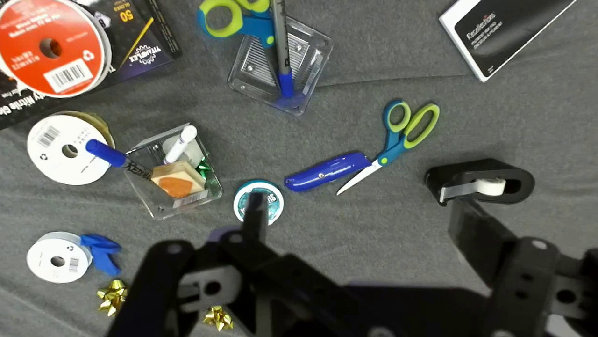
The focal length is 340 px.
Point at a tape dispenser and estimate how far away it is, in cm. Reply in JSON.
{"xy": [484, 179], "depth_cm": 54.4}
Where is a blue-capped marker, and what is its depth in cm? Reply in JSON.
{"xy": [96, 148], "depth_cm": 36.5}
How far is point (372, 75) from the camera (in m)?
0.502
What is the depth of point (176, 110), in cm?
47.6
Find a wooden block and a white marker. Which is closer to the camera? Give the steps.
Wooden block: at (175, 177), depth ≈ 44.6 cm
White marker: at (189, 131), depth ≈ 39.7 cm
Compare the depths: 39.7 < 44.6
Answer: white marker
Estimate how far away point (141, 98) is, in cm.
46.2
